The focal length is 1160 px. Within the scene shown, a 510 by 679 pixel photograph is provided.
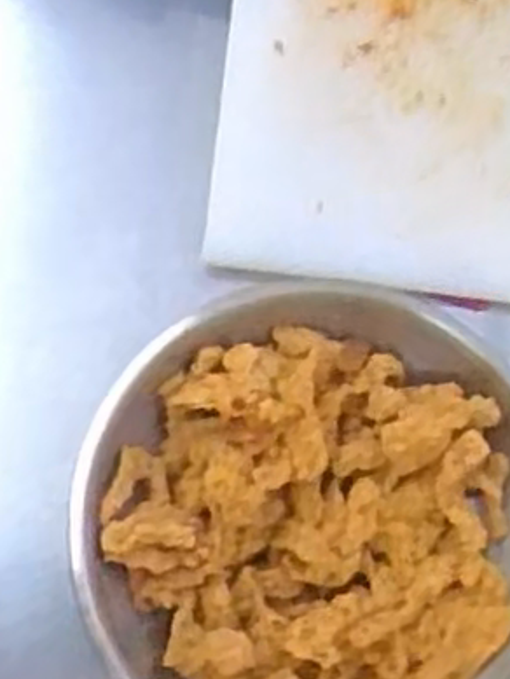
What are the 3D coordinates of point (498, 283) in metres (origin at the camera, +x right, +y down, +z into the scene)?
(0.119, -0.027, 0.559)

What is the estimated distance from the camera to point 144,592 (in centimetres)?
47.5

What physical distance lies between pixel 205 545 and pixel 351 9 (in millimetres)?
274

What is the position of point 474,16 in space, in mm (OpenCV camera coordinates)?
(111, -163, 576)

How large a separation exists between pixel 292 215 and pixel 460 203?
0.083 meters

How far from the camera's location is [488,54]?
56.9 cm

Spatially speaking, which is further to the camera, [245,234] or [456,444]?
[245,234]

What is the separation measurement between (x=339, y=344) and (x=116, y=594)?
13.9cm

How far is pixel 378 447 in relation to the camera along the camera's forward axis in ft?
1.599

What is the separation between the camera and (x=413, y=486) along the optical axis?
0.485 metres

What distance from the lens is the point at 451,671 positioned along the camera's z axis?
0.465 meters

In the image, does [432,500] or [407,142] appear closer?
[432,500]

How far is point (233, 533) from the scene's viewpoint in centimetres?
46.5

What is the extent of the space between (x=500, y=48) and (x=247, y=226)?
0.519 feet

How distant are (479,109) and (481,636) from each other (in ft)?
0.830

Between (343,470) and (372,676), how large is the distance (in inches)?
3.32

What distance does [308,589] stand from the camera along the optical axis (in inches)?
19.16

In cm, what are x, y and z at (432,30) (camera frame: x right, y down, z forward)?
(8.9, -15.5, 57.1)

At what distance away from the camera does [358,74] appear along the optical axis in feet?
1.858

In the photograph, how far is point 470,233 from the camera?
1.820ft
